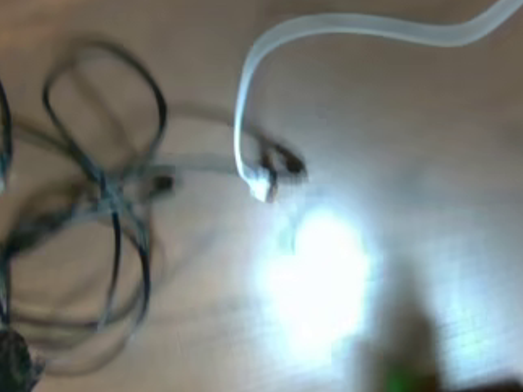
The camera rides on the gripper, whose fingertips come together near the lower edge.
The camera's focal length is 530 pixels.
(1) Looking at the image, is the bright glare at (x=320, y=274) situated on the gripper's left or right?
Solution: right
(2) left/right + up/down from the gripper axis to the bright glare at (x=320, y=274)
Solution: 3.3 cm to the right, 15.4 cm down
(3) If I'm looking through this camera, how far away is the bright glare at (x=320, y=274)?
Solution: 39.1 cm
